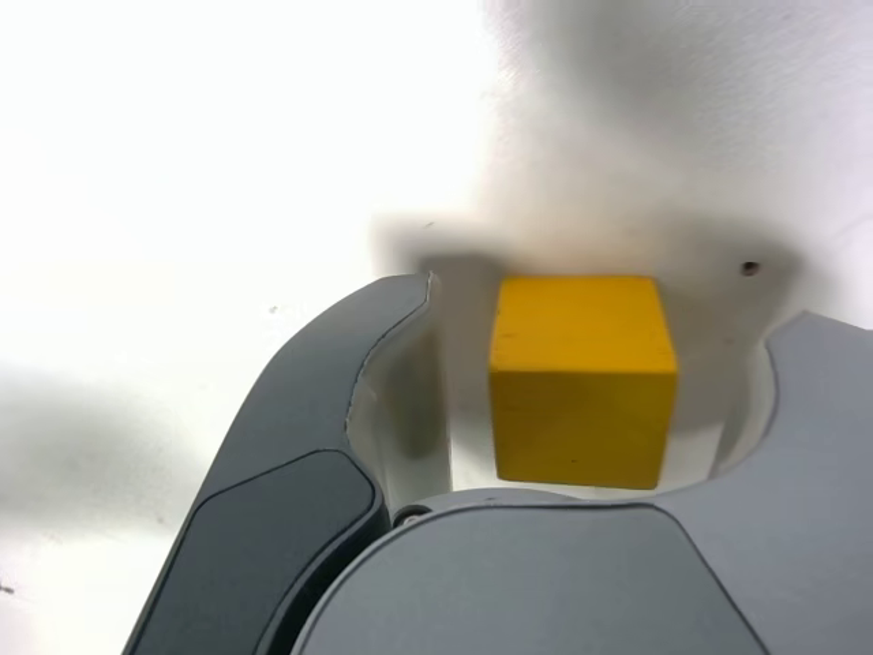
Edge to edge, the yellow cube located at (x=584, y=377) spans 39 millimetres.
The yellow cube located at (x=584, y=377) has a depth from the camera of 113 millimetres.
